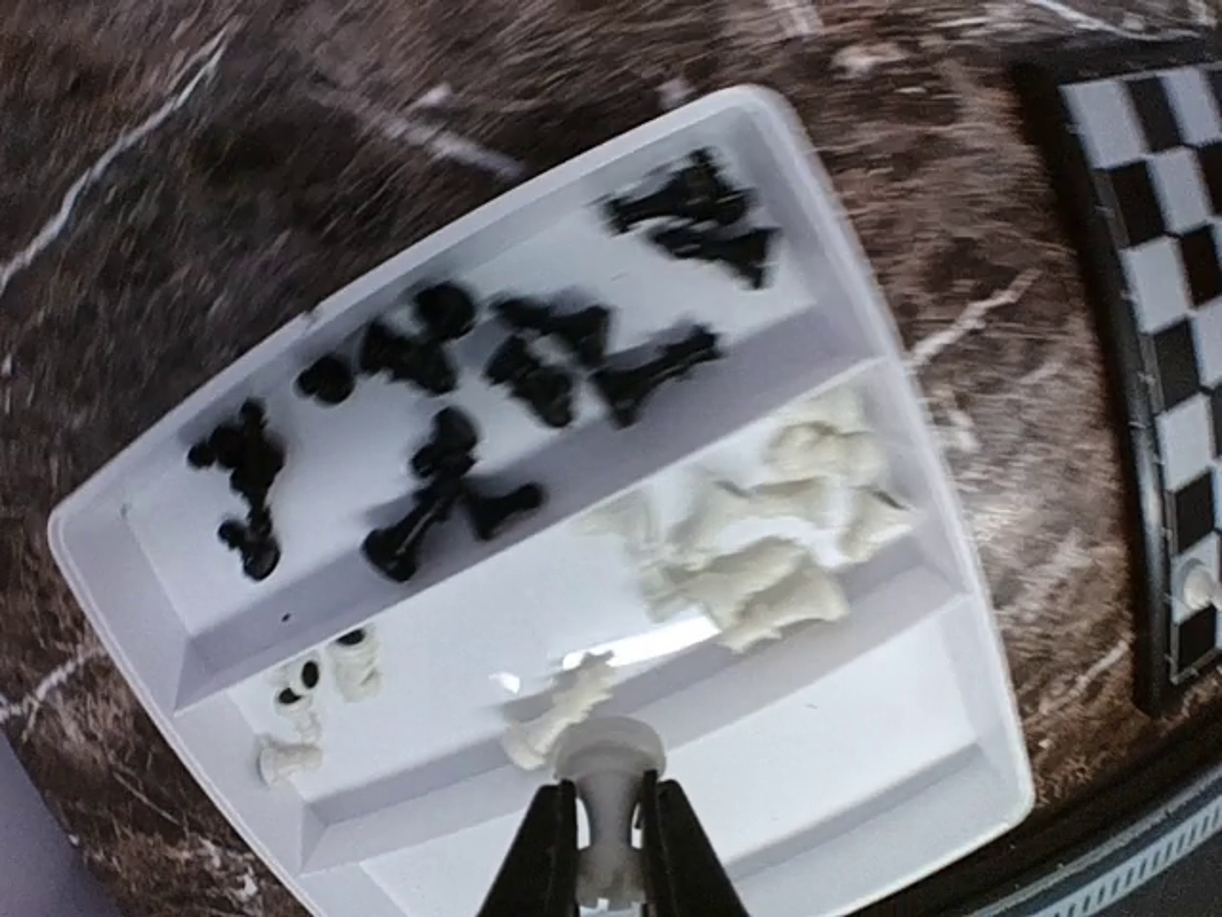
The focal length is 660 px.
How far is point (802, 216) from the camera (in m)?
0.160
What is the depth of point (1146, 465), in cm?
19.1
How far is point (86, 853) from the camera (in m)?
0.251
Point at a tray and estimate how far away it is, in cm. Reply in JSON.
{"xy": [846, 755], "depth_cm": 22.3}
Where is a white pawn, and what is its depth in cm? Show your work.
Location: (808, 593)
Edge pixels: (737, 620), (838, 585)
Size in pixels = sqrt((838 - 737)^2 + (620 - 585)^2) = 107 px
True size: about 3.5 cm
Distance from the camera = focal length * true size / size in pixels = 660 * 3.5 / 107 = 21.6 cm
